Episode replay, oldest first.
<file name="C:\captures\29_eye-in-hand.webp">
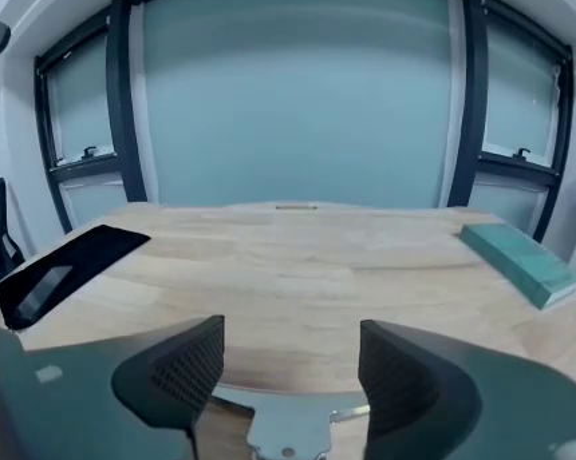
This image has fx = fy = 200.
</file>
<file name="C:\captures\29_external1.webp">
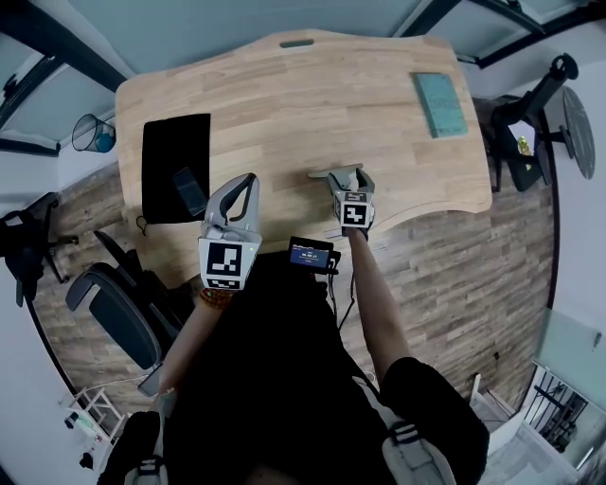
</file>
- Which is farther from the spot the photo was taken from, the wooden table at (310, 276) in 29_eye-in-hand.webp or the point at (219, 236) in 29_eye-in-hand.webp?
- The point at (219, 236) in 29_eye-in-hand.webp is more distant.
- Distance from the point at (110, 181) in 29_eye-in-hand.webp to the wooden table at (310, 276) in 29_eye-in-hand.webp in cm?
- I get 133.4cm.
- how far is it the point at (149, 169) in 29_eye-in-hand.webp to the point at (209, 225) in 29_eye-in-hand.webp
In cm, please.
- Around 77.2cm, point to point.
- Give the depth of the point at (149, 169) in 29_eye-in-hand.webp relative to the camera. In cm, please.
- Depth: 93.6cm.
